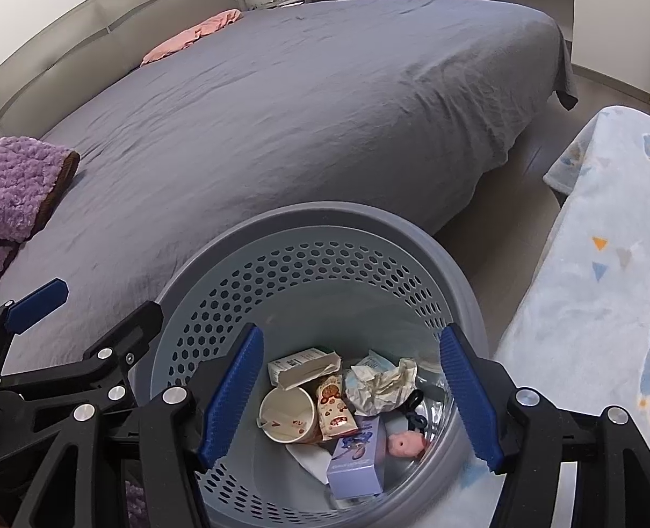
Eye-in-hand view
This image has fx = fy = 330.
**Question:** Compare the purple box at 358,457 with the paper cup at 288,414: which one is closer to the camera?
**Answer:** The purple box

**Question:** I'd like to know which is nearer the camera: pixel 159,306 or the snack wrapper at 334,412.
**Answer:** Pixel 159,306

**Question:** What distance is the white carton at 302,363 from the camera at?
**Answer:** 37.2 cm

**Question:** Identify the one closer to the camera: pixel 398,284 or pixel 302,378.
**Answer:** Pixel 398,284

**Question:** From the white carton at 302,363, how far is the purple box at 358,457?
**Answer:** 13.8 cm

**Question:** What distance is there between the paper cup at 288,414 and the snack wrapper at 334,412?
**Answer:** 5.8 cm

**Question:** Compute the depth of pixel 420,339 in camera coordinates.
**Answer:** 30.6 cm

